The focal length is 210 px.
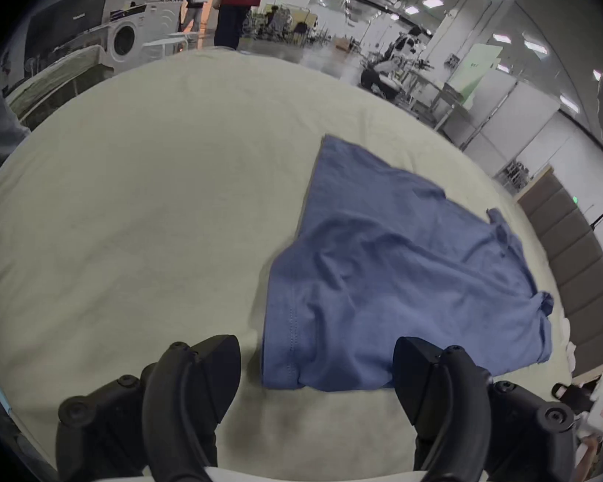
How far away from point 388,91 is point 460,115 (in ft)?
4.814

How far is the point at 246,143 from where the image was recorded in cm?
23.6

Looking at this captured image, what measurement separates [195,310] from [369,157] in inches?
12.37

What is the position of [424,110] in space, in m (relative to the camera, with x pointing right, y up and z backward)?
(2.840, 3.164, -3.759)

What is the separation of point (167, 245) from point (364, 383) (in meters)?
0.176

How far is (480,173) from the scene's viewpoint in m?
0.684

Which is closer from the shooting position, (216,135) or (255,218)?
(255,218)

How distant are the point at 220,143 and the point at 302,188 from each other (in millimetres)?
117

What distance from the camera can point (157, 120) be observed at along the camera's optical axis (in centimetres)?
22.3

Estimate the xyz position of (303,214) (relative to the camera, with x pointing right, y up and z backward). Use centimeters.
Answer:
(0.2, 2.5, -19.7)

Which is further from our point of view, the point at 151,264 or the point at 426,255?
the point at 426,255

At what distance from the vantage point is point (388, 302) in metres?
0.167

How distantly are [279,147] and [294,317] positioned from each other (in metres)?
0.206

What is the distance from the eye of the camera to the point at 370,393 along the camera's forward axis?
119 millimetres

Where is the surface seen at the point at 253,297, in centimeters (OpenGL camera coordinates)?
(-3.3, -3.9, -13.9)

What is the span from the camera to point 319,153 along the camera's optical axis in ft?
0.886

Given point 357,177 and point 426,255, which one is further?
point 357,177

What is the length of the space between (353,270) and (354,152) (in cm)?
21.3

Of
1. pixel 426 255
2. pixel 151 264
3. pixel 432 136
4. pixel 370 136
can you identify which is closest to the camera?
pixel 151 264

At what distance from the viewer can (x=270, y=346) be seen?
12.0 cm

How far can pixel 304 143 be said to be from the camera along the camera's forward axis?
0.275m

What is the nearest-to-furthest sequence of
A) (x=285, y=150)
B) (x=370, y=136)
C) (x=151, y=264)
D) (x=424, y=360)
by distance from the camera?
(x=424, y=360)
(x=151, y=264)
(x=285, y=150)
(x=370, y=136)

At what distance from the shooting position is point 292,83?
449mm
